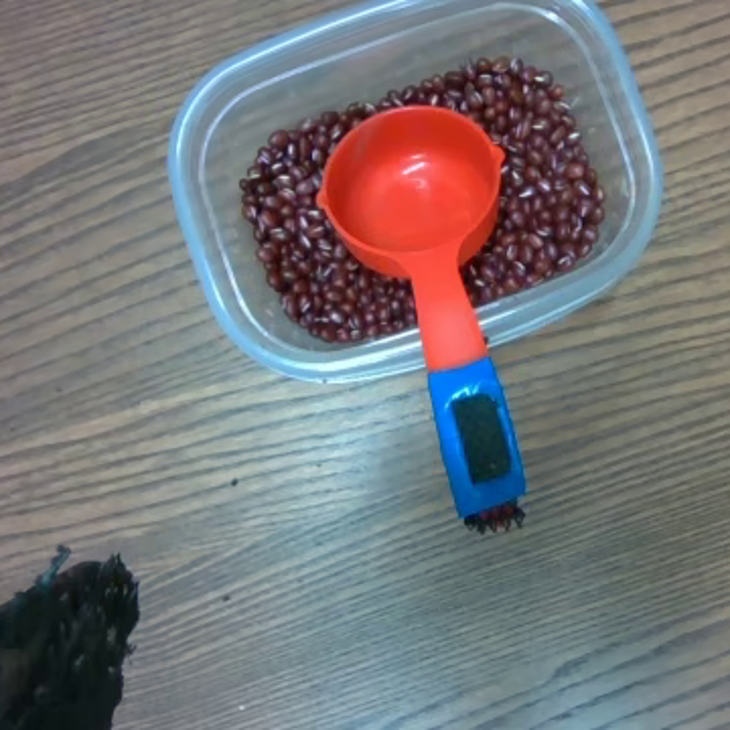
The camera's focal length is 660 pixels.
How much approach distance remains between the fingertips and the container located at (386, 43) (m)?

about 0.183 m

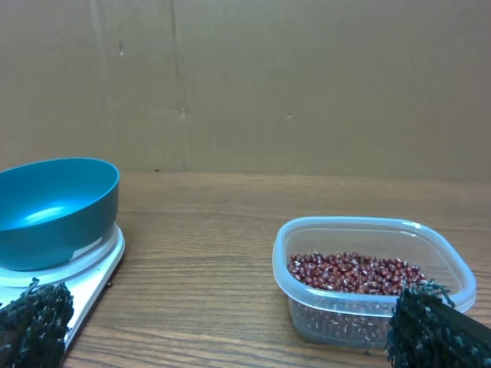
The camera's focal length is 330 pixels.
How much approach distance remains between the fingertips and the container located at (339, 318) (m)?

about 0.117 m

